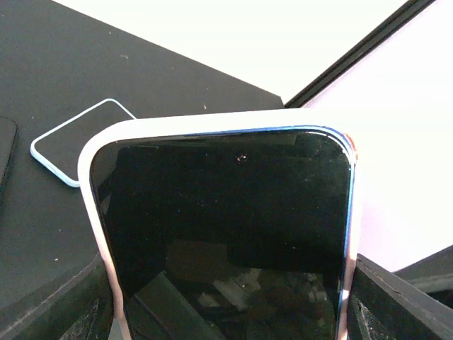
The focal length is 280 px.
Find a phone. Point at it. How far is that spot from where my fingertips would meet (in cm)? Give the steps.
Where the fingertips would meet: at (228, 268), depth ≈ 9.6 cm
Phone: at (224, 222), depth ≈ 8.3 cm
Ahead = object depth - fingertip depth = 8.3 - 9.6 = -1.3 cm
Right of the fingertips ≈ -0.2 cm
Down from the fingertips ≈ -1.8 cm
Straight-line distance = sqrt(ahead^2 + right^2 + down^2) = sqrt((-1.3)^2 + (-0.2)^2 + (-1.8)^2) = 2.2 cm
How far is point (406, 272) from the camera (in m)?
0.15
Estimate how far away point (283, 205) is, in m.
0.08
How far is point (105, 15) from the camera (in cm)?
50.8
